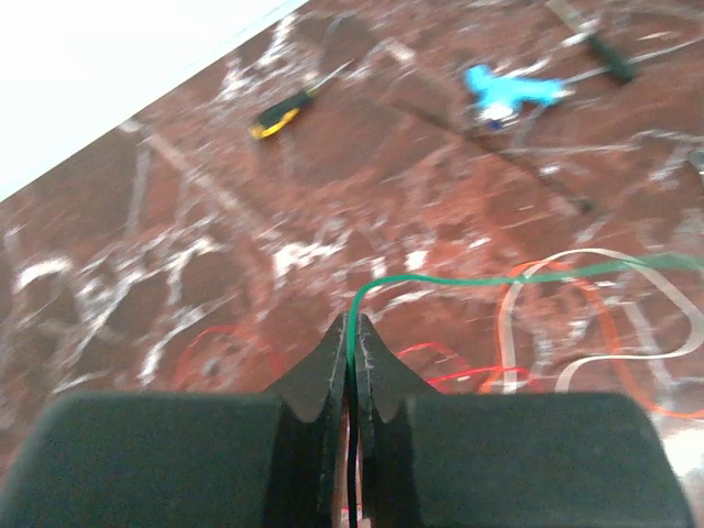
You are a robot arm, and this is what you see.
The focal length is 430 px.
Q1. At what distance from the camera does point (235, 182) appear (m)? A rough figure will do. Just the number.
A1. 0.49

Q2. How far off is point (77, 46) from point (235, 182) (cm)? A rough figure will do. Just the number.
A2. 23

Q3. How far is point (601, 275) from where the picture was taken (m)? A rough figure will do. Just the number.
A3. 0.41

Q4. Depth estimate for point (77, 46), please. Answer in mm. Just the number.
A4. 472

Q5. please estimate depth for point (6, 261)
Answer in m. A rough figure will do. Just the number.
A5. 0.49

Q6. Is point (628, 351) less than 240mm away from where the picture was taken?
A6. no

